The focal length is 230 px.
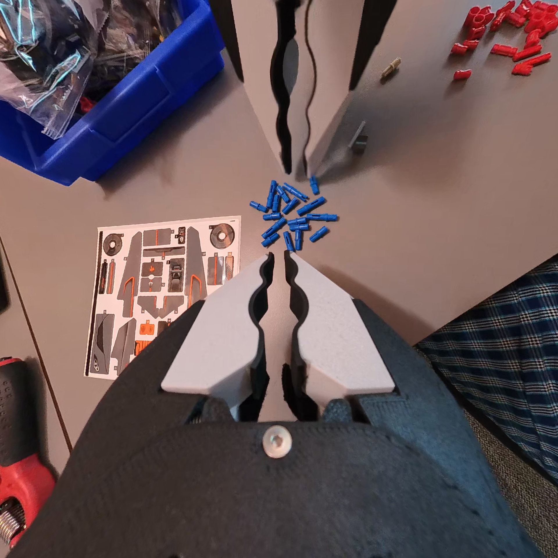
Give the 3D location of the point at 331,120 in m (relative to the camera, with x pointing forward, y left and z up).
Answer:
(0.141, -0.032, 0.096)

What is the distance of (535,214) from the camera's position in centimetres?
15.5

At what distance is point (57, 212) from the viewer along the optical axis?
269mm

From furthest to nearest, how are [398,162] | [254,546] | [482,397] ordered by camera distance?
1. [482,397]
2. [398,162]
3. [254,546]

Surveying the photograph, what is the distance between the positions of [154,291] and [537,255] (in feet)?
0.970

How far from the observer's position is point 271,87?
0.139 metres

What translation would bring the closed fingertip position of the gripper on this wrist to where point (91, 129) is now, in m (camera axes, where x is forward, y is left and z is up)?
(0.050, 0.161, 0.114)

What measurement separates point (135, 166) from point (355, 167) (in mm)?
225

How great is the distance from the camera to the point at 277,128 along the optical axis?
155 millimetres

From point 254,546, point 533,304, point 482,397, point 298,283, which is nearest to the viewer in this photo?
point 254,546

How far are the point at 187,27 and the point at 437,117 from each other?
0.207 metres

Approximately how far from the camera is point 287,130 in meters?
0.167

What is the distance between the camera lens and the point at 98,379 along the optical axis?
22.5 centimetres

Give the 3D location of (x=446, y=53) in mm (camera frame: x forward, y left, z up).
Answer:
(183, -131, 177)

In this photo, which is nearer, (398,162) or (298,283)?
(298,283)

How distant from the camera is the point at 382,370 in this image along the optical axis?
0.221 feet

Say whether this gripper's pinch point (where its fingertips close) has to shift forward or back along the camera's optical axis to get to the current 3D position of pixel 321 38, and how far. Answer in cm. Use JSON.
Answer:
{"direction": "back", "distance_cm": 3.7}

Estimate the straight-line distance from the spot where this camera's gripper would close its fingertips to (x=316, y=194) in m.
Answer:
0.076

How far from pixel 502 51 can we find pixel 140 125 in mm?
304

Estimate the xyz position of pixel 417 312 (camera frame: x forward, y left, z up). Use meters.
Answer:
(0.165, -0.098, -0.024)

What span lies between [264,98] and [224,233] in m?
0.105

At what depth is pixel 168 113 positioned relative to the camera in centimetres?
23.9

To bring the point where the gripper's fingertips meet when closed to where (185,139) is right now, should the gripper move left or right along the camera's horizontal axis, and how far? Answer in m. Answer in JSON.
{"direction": "left", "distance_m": 0.095}

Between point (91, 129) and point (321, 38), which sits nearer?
point (321, 38)

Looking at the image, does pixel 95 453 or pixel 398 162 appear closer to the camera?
pixel 95 453

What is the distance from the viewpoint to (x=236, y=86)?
0.230 metres

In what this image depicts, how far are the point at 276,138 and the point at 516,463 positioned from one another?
1.143 meters
